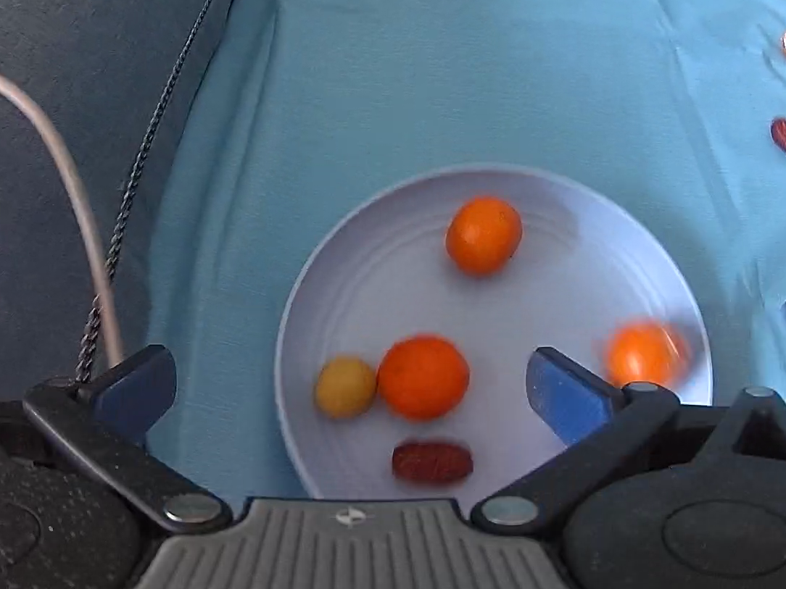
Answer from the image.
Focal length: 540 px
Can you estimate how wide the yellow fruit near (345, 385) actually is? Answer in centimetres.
2.6 centimetres
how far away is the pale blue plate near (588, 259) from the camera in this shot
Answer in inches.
10.1 inches
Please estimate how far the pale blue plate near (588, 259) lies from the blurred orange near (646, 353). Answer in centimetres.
6.6 centimetres
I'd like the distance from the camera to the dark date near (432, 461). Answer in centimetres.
20.1 centimetres
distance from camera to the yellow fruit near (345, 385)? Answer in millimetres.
216 millimetres
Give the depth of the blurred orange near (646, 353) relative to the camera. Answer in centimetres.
20.3 centimetres
